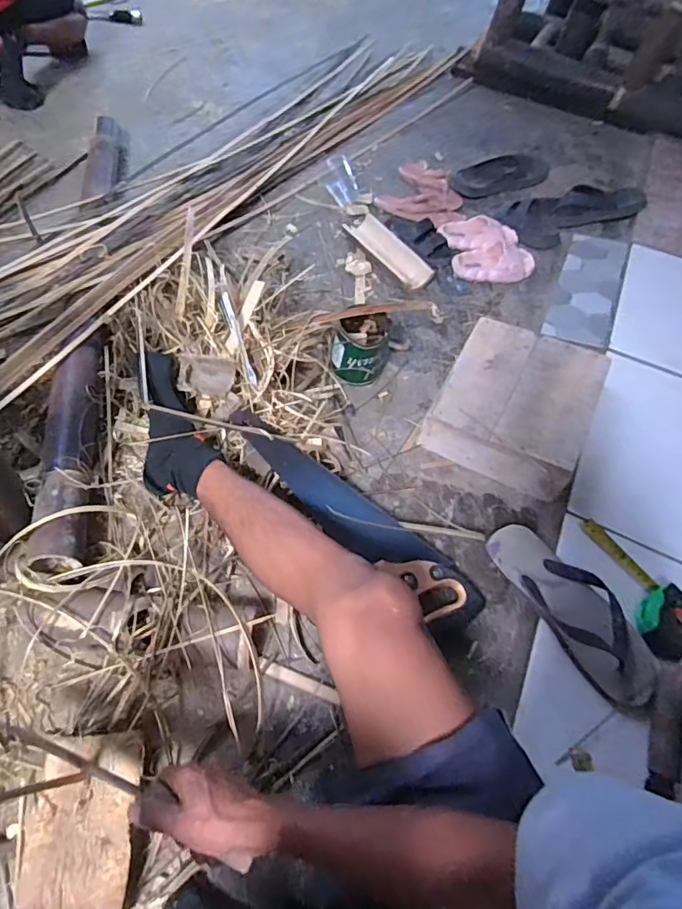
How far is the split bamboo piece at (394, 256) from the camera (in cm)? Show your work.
Edge pixels: (352, 217), (426, 284)
Physical size ≈ 22.9 cm
Size in the image = sqrt((426 - 352)^2 + (284 - 217)^2) = 100 px
Focal length ≈ 520 px
Distance = focal length * physical size / size in the image = 520 * 22.9 / 100 = 119.1 cm
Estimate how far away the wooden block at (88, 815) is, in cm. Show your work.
Edge pixels: (89, 735), (72, 908)
Physical size ≈ 19.6 cm
Size in the image = sqrt((89 - 72)^2 + (908 - 735)^2) = 174 px
Distance = focal length * physical size / size in the image = 520 * 19.6 / 174 = 58.6 cm
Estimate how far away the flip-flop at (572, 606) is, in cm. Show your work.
Edge pixels: (504, 525), (647, 707)
Physical size ≈ 31.1 cm
Size in the image = sqrt((647 - 504)^2 + (707 - 525)^2) = 231 px
Distance = focal length * physical size / size in the image = 520 * 31.1 / 231 = 70.0 cm
